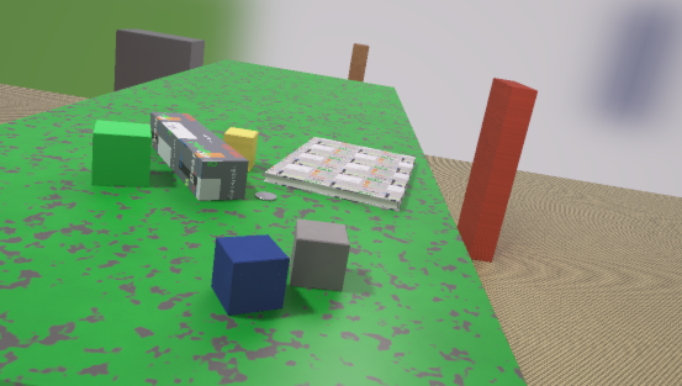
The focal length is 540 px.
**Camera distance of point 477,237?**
278.7cm

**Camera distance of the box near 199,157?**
48.1cm

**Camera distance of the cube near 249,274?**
31.5cm

